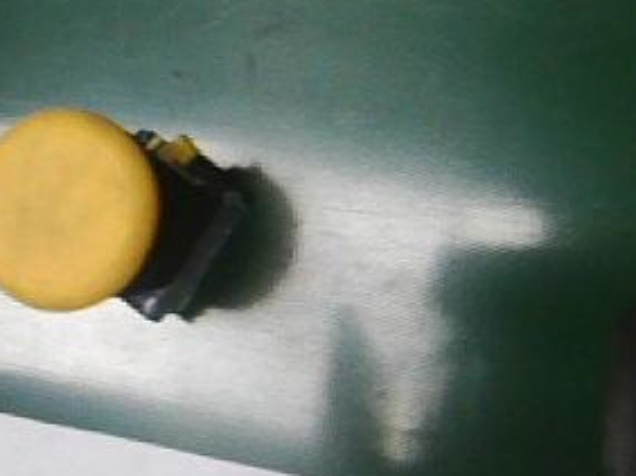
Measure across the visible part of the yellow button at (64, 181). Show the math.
True span ≈ 3.6 cm
Edges: (64, 109), (64, 307)
Apparent span = 307 - 109 = 198 px
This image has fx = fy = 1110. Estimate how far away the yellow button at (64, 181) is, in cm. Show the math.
Distance from the camera = focal length * true span / apparent span = 1110 * 3.6 / 198 = 20.2 cm
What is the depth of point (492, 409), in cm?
25.2
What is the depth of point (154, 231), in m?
0.208
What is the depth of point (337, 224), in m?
0.266
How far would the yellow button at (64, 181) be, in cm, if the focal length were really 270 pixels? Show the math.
Distance from the camera = focal length * true span / apparent span = 270 * 3.6 / 198 = 4.9 cm
